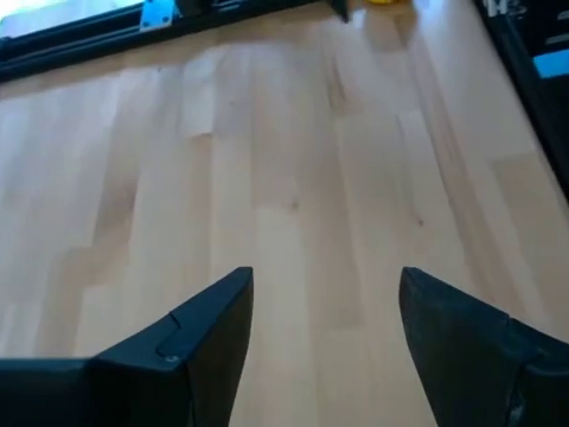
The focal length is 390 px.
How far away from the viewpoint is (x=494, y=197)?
0.349 metres

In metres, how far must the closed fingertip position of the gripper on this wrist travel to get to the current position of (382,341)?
0.237

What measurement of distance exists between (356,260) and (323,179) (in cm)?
9.5

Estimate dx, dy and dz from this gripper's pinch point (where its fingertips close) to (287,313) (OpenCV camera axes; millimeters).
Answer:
(-10, 71, 239)

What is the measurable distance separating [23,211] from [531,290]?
0.564 meters

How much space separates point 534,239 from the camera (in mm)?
325

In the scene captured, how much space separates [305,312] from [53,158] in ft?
1.320

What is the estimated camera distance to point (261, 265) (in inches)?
14.78

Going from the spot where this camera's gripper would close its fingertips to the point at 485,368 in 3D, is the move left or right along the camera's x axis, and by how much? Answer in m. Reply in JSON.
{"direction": "right", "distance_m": 0.022}

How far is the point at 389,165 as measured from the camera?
390 mm

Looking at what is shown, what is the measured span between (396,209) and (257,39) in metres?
0.317

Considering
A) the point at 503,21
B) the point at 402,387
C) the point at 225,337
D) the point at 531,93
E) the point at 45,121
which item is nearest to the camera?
the point at 225,337

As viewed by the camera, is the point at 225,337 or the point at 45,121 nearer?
the point at 225,337

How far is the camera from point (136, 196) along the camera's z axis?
0.453 meters

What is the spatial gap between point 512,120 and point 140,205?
0.410 meters

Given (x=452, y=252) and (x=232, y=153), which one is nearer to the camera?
(x=452, y=252)

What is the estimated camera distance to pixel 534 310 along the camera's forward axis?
301 millimetres

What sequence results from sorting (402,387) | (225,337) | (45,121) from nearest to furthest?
(225,337) < (402,387) < (45,121)

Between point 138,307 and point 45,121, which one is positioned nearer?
point 138,307

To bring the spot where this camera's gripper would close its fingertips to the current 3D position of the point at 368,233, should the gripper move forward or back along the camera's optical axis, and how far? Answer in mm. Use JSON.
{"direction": "forward", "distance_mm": 254}

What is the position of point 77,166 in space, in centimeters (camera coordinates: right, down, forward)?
(-26.5, -6.0, 49.9)

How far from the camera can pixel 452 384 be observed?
78 millimetres

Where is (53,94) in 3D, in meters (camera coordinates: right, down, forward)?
(-0.344, -0.178, 0.581)

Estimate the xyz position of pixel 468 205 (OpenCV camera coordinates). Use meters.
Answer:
(0.172, -0.007, 0.352)

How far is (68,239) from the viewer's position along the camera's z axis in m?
0.449

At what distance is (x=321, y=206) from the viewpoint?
1.271 feet

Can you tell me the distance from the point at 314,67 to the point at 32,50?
0.474m
